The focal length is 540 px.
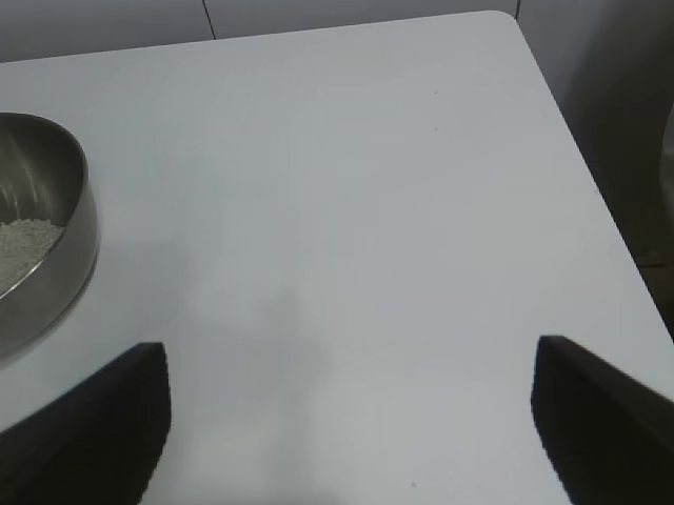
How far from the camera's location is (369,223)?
0.44 meters

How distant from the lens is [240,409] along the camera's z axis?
35.0 cm

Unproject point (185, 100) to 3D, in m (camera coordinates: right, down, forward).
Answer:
(-0.159, -0.145, 0.560)

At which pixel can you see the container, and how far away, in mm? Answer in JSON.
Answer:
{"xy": [43, 231], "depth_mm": 445}

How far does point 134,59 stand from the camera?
0.61m

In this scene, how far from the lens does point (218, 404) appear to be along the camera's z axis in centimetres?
35.2

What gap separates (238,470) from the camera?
0.33 meters

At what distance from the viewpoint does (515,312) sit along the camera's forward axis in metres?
0.38

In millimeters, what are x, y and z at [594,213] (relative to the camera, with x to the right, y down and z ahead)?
(203, -22, 436)

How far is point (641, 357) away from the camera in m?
0.36

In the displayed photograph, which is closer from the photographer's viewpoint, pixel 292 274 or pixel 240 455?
pixel 240 455

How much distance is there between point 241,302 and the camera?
15.77 inches

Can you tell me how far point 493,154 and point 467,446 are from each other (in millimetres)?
262

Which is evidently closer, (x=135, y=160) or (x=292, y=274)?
(x=292, y=274)

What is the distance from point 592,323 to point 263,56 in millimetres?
433

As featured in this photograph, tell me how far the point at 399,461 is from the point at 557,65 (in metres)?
0.63

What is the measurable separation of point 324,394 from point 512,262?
0.566ft

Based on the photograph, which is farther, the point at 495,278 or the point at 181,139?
the point at 181,139
